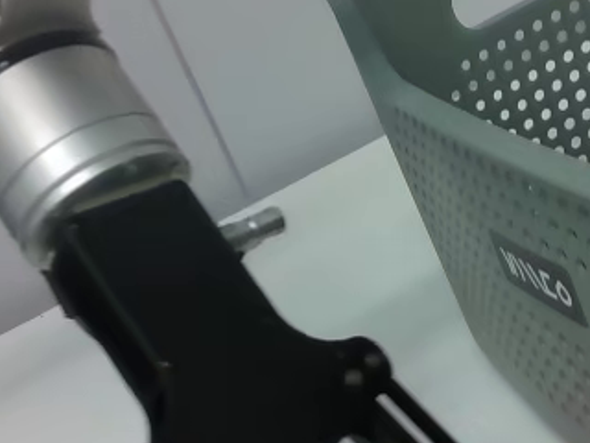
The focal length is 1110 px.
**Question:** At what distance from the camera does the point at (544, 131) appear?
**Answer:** about 517 mm

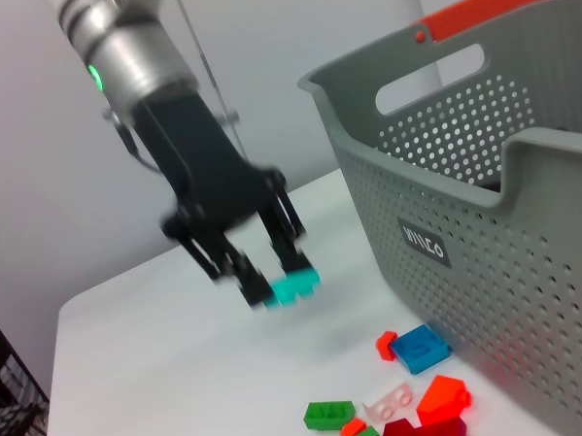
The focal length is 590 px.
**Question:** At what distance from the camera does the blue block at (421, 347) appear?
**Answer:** about 418 mm

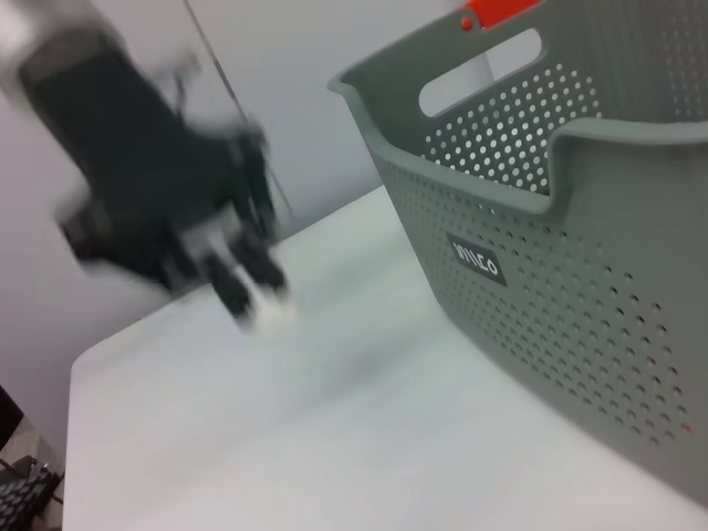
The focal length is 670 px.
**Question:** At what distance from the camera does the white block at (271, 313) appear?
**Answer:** about 618 mm

